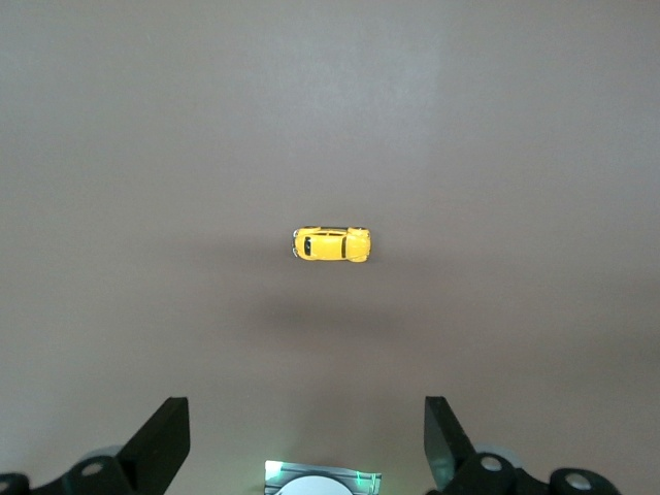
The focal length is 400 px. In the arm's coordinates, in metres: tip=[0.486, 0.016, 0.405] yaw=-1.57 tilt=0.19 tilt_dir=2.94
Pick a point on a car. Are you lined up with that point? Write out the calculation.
Car: pixel (331, 243)
Spot straight below the gripper: (336, 215)
Gap right in the image ≈ -0.007 m
Gap up in the image ≈ -0.033 m
Image right, in the arm's axes = (cos(yaw), sin(yaw)) = (cos(-1.57), sin(-1.57)) = (0.001, -1.000)
Image up, in the arm's axes = (-sin(yaw), cos(yaw)) = (1.000, 0.001)
Move = gap right × image right + gap up × image up = -0.007 × (0.001, -1.000) + (-0.033) × (1.000, 0.001) = (-0.033, 0.007) m
New position = tip + move = (0.486, 0.016) + (-0.033, 0.007) = (0.453, 0.023) m
Distance to move = √((-0.033)² + 0.007²) = 0.034 m
Lined up (within 0.02 m)? 0.034 ≥ 0.02, so no
